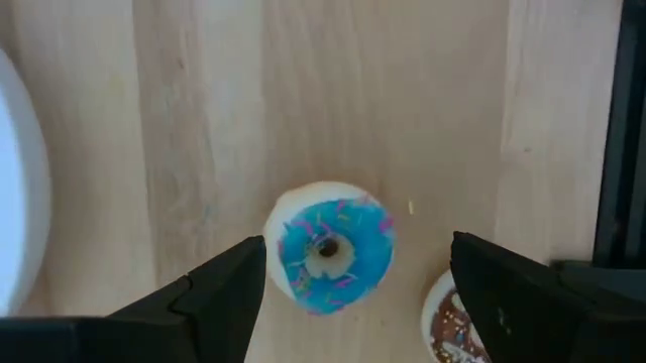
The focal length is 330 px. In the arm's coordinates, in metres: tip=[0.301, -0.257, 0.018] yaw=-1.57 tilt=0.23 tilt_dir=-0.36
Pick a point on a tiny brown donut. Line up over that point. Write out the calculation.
Tiny brown donut: at (455, 325)
Where the gripper would land: (351, 234)
Gap right in the picture ~ 0.039 m
Gap up in the picture ~ -0.036 m
Picture right, in the arm's axes = (cos(yaw), sin(yaw)) = (cos(-1.57), sin(-1.57)) = (0.001, -1.000)
Picture up, in the arm's axes = (-sin(yaw), cos(yaw)) = (1.000, 0.001)
Move = gap right * picture right + gap up * picture up = 0.039 * (0.001, -1.000) + (-0.036) * (1.000, 0.001) = (-0.036, -0.039) m
Goal = tip + move = (0.301, -0.257) + (-0.036, -0.039) = (0.265, -0.296) m
Length of the move = sqrt((-0.036)**2 + (-0.039)**2) = 0.053 m
Lined up to begin with (within 0.02 m)? 0.053 >= 0.02, so no
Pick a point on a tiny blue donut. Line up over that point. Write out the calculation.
Tiny blue donut: at (330, 248)
Where the gripper would land: (351, 234)
Gap right in the picture ~ -0.008 m
Gap up in the picture ~ -0.007 m
Picture right, in the arm's axes = (cos(yaw), sin(yaw)) = (cos(-1.57), sin(-1.57)) = (0.001, -1.000)
Picture up, in the arm's axes = (-sin(yaw), cos(yaw)) = (1.000, 0.001)
Move = gap right * picture right + gap up * picture up = -0.008 * (0.001, -1.000) + (-0.007) * (1.000, 0.001) = (-0.007, 0.008) m
Goal = tip + move = (0.301, -0.257) + (-0.007, 0.008) = (0.294, -0.249) m
Length of the move = sqrt((-0.007)**2 + 0.008**2) = 0.011 m
Lined up to begin with (within 0.02 m)? 0.011 < 0.02, so yes
